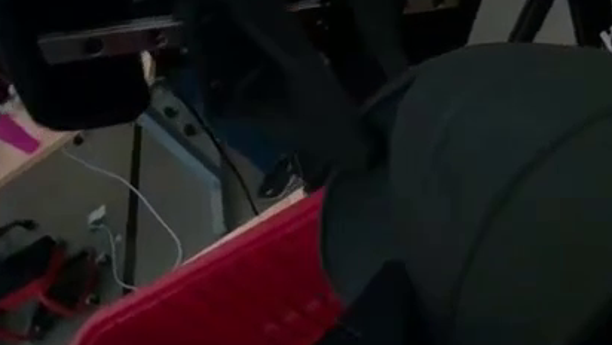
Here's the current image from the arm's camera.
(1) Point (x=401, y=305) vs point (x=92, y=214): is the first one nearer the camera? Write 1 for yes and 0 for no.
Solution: 1
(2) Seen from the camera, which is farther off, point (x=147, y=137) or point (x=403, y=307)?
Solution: point (x=147, y=137)
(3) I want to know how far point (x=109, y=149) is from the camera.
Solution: 339.7 centimetres
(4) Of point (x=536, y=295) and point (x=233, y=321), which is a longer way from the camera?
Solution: point (x=233, y=321)
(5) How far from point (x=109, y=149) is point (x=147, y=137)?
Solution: 31.2 centimetres
